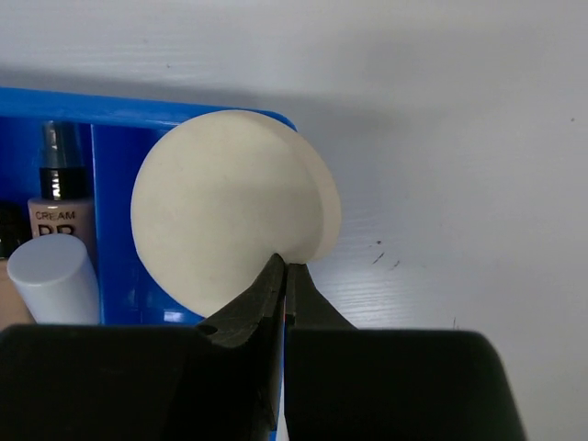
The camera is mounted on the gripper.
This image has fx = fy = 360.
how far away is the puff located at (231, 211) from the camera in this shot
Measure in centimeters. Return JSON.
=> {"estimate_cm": 13.7}
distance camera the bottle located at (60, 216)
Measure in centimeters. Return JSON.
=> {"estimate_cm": 19.1}
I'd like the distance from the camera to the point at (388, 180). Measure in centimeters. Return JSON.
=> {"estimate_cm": 24.3}
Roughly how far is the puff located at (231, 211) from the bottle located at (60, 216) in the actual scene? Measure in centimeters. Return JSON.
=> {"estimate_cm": 11.6}
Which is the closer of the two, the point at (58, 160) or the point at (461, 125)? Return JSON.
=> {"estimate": "point at (58, 160)"}
